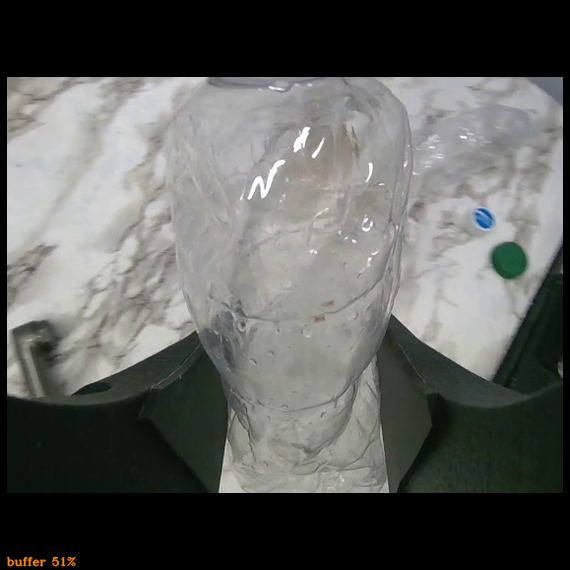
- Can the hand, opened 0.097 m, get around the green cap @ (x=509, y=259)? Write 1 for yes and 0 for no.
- 1
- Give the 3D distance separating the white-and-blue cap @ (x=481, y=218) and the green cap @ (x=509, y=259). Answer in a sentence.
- The green cap @ (x=509, y=259) lies at a distance from the white-and-blue cap @ (x=481, y=218) of about 0.054 m.
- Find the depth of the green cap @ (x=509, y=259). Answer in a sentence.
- From the lens, the green cap @ (x=509, y=259) is about 0.415 m away.
